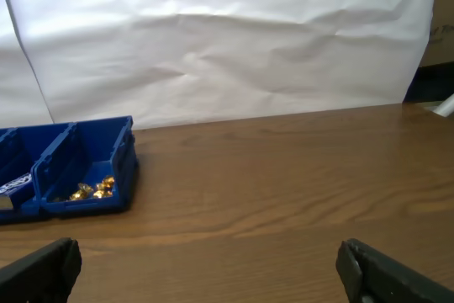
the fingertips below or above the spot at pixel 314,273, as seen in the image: above
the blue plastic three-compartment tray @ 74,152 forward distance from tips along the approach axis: 30.7 centimetres
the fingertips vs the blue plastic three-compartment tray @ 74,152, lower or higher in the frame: lower
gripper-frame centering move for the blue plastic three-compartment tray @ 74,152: left: 22.4 centimetres, down: 13.1 centimetres
